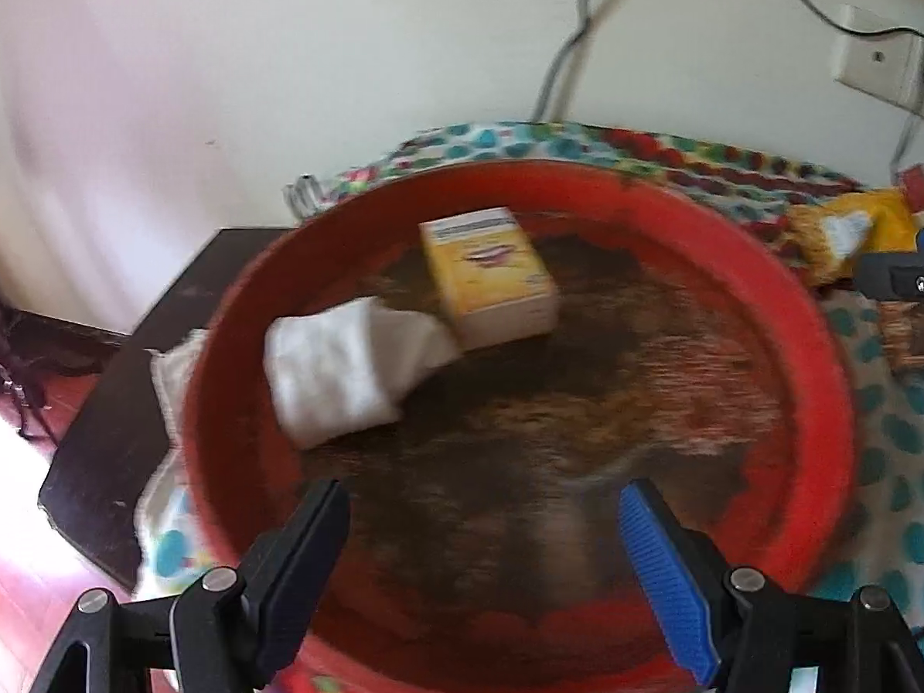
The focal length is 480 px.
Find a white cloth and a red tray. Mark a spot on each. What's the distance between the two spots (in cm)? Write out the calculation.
White cloth: pixel (342, 366), depth ~ 19.9 cm
Red tray: pixel (591, 659), depth ~ 14.5 cm
Difference in the image plane ~ 14.7 cm
Depth difference = 19.9 - 14.5 = 5.4 cm
Distance = sqrt(difference in the image plane**2 + depth difference**2) = sqrt(14.7**2 + 5.4**2) = 15.7 cm
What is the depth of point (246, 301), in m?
0.239
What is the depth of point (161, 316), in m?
0.508
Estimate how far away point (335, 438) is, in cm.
21.5
